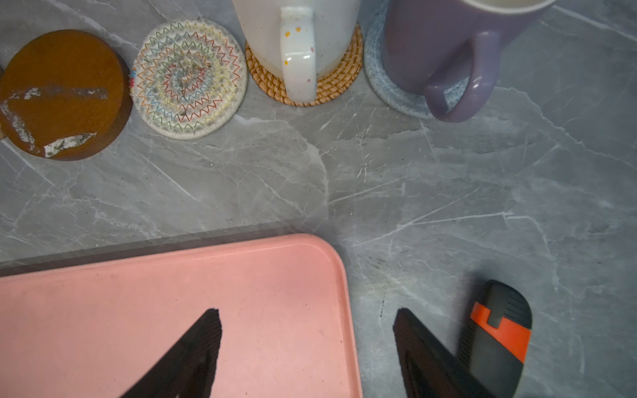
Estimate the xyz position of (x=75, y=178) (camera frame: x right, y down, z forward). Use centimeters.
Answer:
(-20.6, -1.1, 19.6)

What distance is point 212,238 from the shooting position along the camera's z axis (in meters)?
0.189

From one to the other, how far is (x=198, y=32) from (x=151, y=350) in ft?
0.838

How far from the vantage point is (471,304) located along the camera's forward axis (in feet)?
0.598

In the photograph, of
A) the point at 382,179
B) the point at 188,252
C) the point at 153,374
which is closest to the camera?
the point at 153,374

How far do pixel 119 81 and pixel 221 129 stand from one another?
0.093m

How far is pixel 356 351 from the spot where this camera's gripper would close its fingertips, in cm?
9.9

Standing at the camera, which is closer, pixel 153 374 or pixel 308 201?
pixel 153 374

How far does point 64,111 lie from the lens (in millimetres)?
190

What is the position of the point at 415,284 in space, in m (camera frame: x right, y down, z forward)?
(0.086, 0.071, 0.184)

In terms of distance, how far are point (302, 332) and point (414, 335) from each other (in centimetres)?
12.4

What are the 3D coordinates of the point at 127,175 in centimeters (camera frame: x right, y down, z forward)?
(-16.0, -1.4, 19.6)

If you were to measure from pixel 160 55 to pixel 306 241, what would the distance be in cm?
20.2

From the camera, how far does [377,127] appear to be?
19.8 cm

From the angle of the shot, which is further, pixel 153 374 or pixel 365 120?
pixel 365 120

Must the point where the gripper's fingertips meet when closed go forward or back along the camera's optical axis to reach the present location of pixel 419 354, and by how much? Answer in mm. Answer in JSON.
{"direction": "back", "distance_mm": 20}

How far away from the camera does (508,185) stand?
0.631ft

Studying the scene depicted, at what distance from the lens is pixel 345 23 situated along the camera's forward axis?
140 mm

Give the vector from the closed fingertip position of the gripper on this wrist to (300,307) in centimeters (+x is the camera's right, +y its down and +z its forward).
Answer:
(-0.7, 3.6, 8.5)

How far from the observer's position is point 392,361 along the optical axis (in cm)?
17.8

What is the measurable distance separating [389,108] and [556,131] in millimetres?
147

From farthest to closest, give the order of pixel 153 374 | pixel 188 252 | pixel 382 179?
pixel 382 179 > pixel 188 252 > pixel 153 374

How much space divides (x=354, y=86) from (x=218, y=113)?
12.3 cm

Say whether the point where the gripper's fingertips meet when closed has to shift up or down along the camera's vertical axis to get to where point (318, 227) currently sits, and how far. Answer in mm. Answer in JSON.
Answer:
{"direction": "up", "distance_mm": 23}

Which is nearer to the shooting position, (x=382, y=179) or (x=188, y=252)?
(x=188, y=252)

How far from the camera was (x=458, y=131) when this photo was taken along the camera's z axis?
19.8 cm

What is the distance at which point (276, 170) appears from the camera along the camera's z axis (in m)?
0.195
